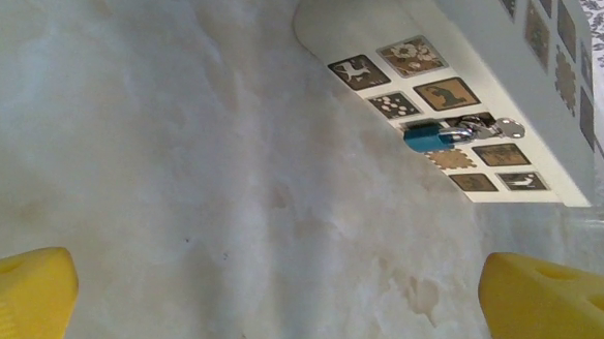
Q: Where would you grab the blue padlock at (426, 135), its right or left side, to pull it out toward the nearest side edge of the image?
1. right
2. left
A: 1
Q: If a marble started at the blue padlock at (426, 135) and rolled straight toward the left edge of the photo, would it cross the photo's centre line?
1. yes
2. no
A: 1
